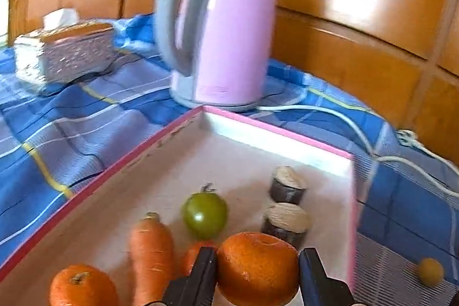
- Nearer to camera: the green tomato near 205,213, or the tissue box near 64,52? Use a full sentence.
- Of the green tomato near 205,213 and the tissue box near 64,52, the lower depth value goes to the green tomato.
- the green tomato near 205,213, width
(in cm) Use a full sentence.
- To grasp the green tomato near 205,213, the gripper must open about 3.4 centimeters.
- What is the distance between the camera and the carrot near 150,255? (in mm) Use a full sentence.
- The camera is separated from the carrot near 150,255 by 155 millimeters.
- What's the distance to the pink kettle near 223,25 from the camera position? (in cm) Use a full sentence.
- In camera coordinates, the pink kettle near 223,25 has a depth of 32.8 centimeters.
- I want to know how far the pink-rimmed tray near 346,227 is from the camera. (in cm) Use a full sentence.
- The pink-rimmed tray near 346,227 lies at roughly 22.8 centimeters from the camera.
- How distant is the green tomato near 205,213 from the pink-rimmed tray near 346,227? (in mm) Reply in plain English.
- Straight-line distance, the pink-rimmed tray near 346,227 to the green tomato near 205,213: 115 millimeters.
